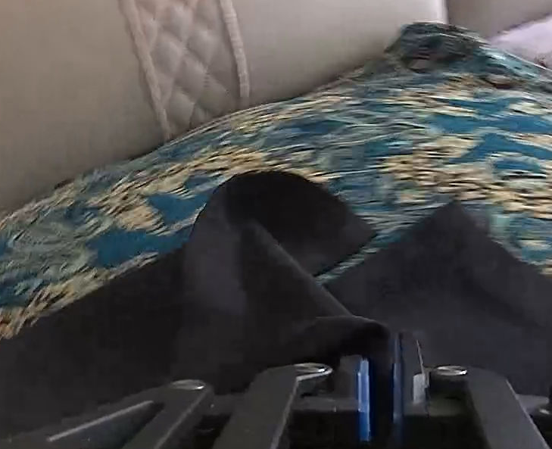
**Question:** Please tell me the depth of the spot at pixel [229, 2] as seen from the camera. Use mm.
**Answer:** 461 millimeters

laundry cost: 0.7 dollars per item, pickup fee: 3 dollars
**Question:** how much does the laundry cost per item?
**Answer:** it costs 0.7 dollars per item.

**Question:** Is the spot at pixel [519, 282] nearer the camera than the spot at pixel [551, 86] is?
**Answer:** yes

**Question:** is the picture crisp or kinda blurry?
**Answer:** it's kinda blurry, with some motion smearing.

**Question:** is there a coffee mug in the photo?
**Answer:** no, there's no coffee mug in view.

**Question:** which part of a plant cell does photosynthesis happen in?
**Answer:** the chloroplast

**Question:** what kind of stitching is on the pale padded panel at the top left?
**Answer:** quilted diamond stitching

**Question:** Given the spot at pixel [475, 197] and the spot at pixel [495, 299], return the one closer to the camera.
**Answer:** the spot at pixel [495, 299]

